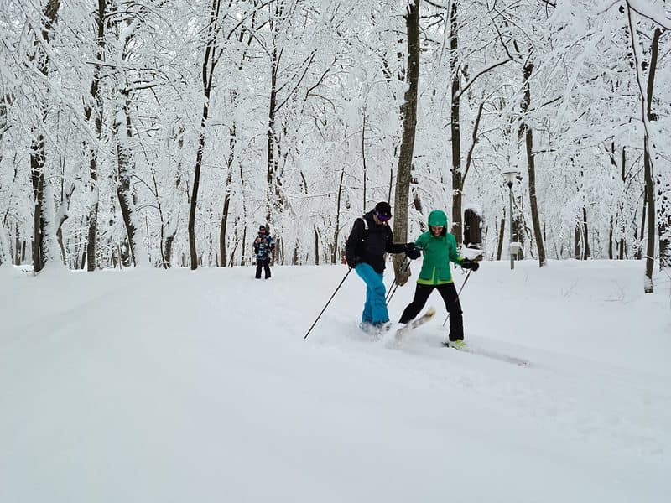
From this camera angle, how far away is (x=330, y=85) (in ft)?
62.0

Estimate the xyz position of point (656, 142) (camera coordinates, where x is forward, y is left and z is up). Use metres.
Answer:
(6.49, -5.07, 1.73)

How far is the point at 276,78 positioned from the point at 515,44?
35.2ft

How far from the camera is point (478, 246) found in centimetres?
620

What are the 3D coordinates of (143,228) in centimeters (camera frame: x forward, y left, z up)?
(3083, 1437, 173)

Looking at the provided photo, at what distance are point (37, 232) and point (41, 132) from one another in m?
7.57

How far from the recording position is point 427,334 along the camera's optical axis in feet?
18.5

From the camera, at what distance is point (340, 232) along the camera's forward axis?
27.0m

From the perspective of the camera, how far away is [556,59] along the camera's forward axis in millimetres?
5297

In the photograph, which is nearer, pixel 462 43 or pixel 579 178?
pixel 462 43

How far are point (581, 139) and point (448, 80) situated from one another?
12.1ft

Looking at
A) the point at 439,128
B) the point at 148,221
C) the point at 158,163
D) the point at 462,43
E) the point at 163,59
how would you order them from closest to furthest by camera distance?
the point at 462,43, the point at 163,59, the point at 439,128, the point at 158,163, the point at 148,221

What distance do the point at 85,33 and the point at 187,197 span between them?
14748mm

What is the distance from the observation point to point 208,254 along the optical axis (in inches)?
1608

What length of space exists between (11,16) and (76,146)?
3.07 m

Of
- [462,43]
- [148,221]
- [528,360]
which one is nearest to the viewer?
[528,360]

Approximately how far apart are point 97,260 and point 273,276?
26.8m

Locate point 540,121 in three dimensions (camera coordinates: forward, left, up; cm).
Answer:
(1329, -663, 419)

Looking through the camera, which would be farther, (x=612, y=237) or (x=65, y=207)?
(x=612, y=237)

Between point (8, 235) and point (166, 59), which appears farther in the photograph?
point (8, 235)

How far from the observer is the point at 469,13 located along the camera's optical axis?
1048cm

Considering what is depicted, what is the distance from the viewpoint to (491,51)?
1180cm

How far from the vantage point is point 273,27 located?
18.1 m
